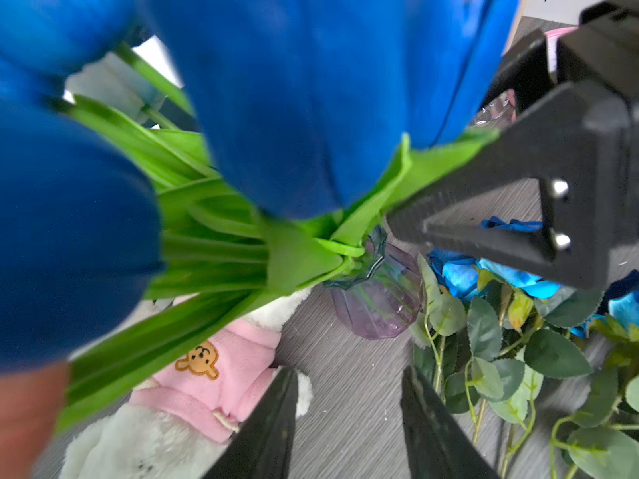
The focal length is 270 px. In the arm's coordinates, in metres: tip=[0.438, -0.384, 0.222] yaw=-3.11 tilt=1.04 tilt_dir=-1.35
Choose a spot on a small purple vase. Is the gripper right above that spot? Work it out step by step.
Small purple vase: at (381, 310)
Going straight down, the gripper lands at: (410, 393)
Gap right in the image ≈ -0.008 m
Gap up in the image ≈ 0.055 m
Image right, in the arm's axes = (cos(yaw), sin(yaw)) = (cos(-3.11), sin(-3.11)) = (-1.000, -0.032)
Image up, in the arm's axes = (-sin(yaw), cos(yaw)) = (0.032, -1.000)
Move = gap right × image right + gap up × image up = -0.008 × (-1.000, -0.032) + 0.055 × (0.032, -1.000) = (0.010, -0.055) m
Goal = tip + move = (0.438, -0.384) + (0.010, -0.055) = (0.448, -0.439) m
Distance to move = √(0.010² + (-0.055)²) = 0.056 m
Lined up (within 0.02 m)? 0.056 ≥ 0.02, so no
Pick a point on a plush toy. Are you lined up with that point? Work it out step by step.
Plush toy: at (165, 436)
Going straight down, the gripper lands at: (410, 393)
Gap right in the image ≈ -0.199 m
Gap up in the image ≈ -0.030 m
Image right, in the arm's axes = (cos(yaw), sin(yaw)) = (cos(-3.11), sin(-3.11)) = (-1.000, -0.032)
Image up, in the arm's axes = (-sin(yaw), cos(yaw)) = (0.032, -1.000)
Move = gap right × image right + gap up × image up = -0.199 × (-1.000, -0.032) + (-0.030) × (0.032, -1.000) = (0.198, 0.036) m
Goal = tip + move = (0.438, -0.384) + (0.198, 0.036) = (0.636, -0.348) m
Distance to move = √(0.198² + 0.036²) = 0.201 m
Lined up (within 0.02 m)? 0.201 ≥ 0.02, so no
